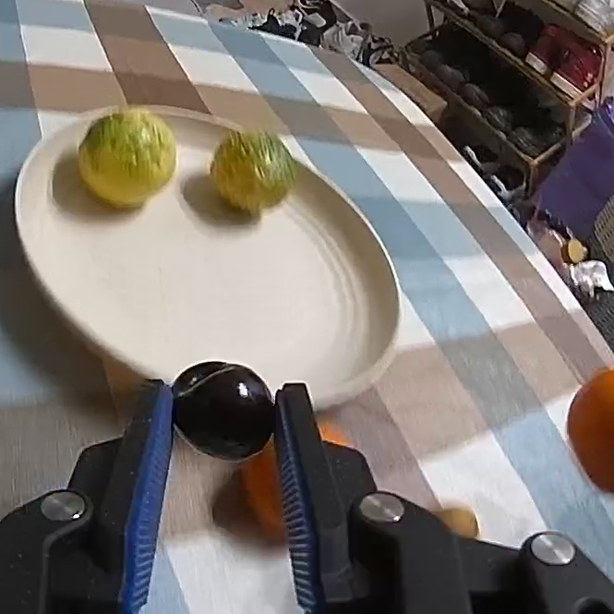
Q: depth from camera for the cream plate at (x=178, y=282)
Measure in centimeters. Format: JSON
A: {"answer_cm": 29.3}
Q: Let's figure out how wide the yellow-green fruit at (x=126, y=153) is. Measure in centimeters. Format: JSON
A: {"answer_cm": 5.2}
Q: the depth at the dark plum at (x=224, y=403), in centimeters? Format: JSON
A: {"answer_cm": 12.5}
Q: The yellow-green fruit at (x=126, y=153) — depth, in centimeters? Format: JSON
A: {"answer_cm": 28.9}
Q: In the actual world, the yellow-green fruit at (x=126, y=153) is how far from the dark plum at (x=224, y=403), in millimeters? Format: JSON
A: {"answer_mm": 191}
